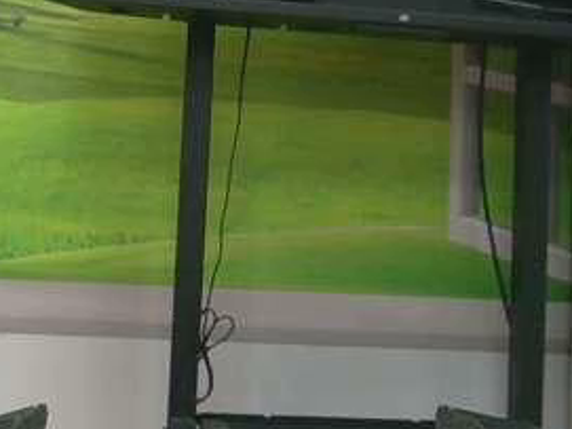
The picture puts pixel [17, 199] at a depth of 1.27 meters.
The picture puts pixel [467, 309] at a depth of 1.37 meters.
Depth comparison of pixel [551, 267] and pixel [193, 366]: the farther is pixel [551, 267].
